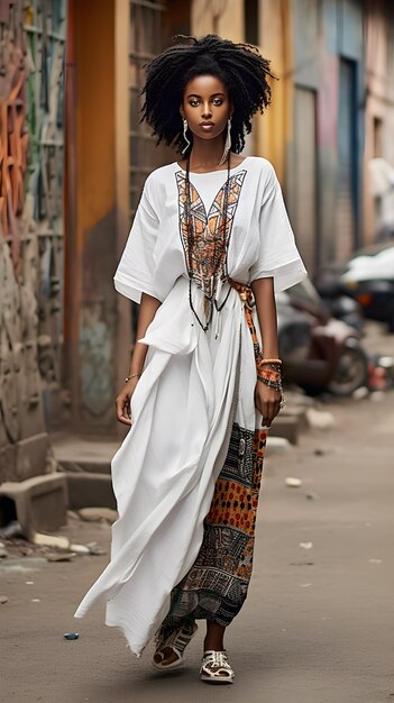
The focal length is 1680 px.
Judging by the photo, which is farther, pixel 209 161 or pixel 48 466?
pixel 48 466

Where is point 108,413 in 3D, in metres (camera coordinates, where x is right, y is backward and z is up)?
(-0.58, -11.02, -0.41)

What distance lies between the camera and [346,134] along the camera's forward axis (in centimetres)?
2552

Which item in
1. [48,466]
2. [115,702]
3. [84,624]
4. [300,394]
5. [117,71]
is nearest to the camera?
[115,702]

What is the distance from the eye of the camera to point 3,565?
7.46 metres

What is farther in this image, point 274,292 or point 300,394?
point 300,394

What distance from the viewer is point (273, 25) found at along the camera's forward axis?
60.0 feet

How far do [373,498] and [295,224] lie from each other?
37.1 feet

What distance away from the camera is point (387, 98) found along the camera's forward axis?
29.9m

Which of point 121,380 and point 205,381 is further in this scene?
point 121,380

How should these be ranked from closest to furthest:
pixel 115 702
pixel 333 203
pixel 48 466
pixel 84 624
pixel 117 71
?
pixel 115 702 → pixel 84 624 → pixel 48 466 → pixel 117 71 → pixel 333 203

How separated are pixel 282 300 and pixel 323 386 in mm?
905

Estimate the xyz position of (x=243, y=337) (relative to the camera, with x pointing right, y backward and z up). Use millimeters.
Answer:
(149, -5434, 45)

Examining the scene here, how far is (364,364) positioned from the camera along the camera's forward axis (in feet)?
51.6

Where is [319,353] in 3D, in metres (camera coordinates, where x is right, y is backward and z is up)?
(1.11, -15.19, -0.02)

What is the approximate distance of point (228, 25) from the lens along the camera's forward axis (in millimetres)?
14594

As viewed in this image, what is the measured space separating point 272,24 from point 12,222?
10483 millimetres

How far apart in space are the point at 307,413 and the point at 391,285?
8971mm

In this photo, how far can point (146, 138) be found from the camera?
38.2ft

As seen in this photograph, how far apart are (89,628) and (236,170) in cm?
188

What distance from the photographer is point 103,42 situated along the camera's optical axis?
36.0 feet

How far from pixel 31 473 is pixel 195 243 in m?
3.27

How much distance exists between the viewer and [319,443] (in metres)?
12.6
